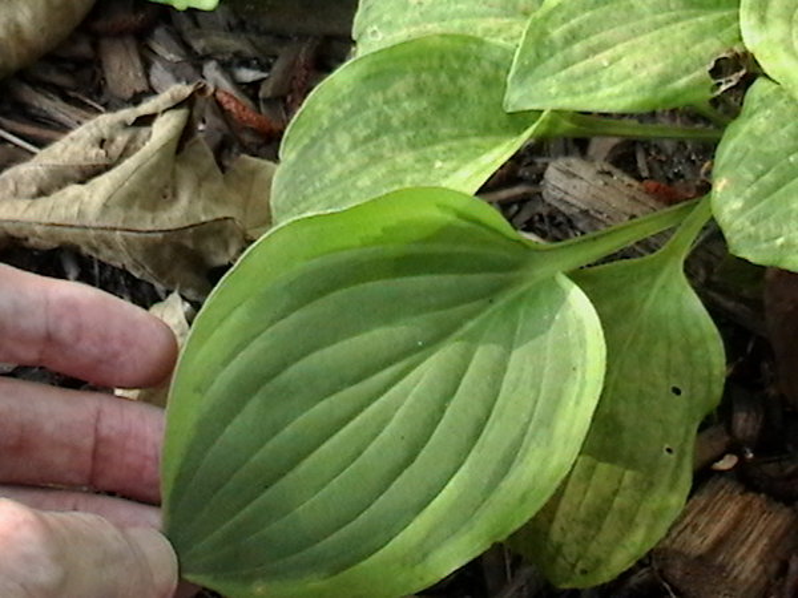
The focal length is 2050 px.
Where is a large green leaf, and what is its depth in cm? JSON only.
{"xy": [632, 423], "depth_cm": 36.0}
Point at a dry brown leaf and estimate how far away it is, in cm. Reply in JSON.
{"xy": [180, 328], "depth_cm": 41.0}
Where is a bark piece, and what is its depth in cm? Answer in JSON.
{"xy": [595, 193], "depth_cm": 41.7}
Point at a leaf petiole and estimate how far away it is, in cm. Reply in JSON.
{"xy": [620, 128], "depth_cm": 39.4}
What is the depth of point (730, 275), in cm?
40.7
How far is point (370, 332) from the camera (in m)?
0.34
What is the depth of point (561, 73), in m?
0.34
